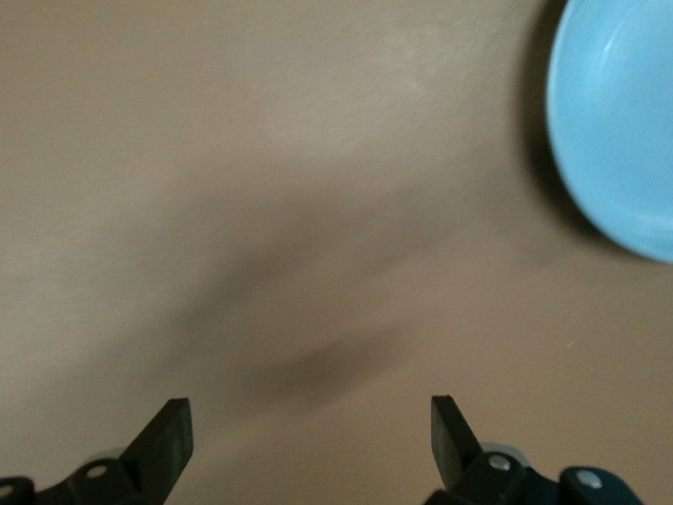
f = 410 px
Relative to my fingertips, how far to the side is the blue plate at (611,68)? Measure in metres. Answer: 0.158 meters to the right
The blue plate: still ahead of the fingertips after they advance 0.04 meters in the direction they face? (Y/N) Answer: Y
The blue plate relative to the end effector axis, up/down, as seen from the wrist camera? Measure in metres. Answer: 0.152 meters up
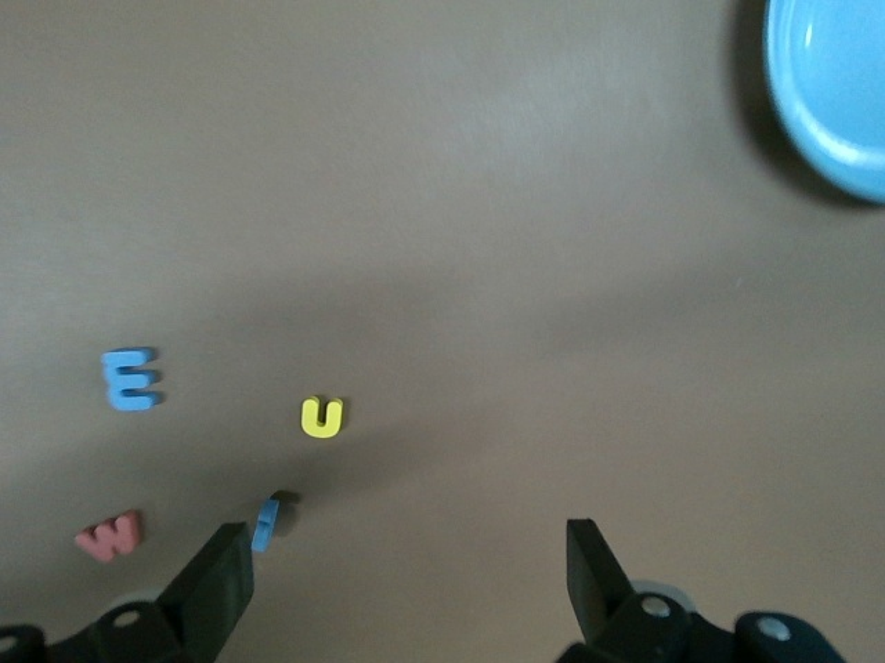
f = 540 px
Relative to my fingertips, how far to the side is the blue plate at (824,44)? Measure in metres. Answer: 0.230 meters to the right
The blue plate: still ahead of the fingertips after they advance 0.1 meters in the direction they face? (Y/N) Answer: Y
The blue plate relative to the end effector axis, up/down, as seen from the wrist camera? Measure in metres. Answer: 0.208 meters up
